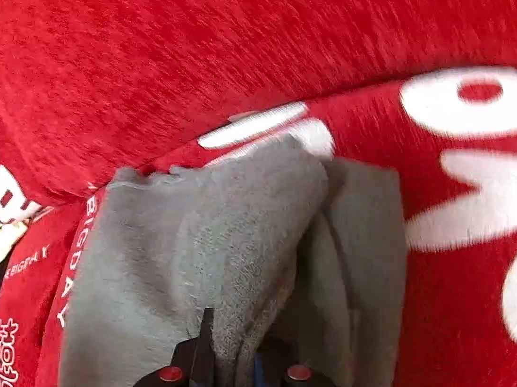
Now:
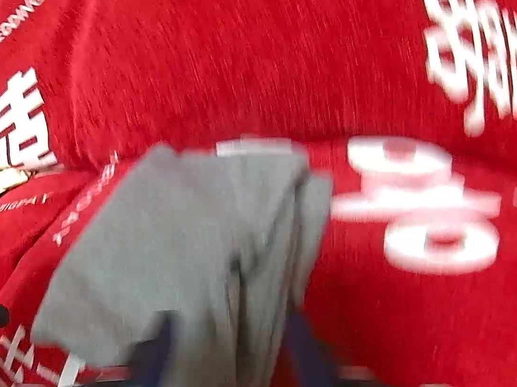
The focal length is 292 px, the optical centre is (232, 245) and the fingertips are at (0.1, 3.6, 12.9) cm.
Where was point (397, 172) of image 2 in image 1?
[485, 123]
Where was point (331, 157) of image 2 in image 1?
[377, 115]
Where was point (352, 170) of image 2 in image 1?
[416, 132]
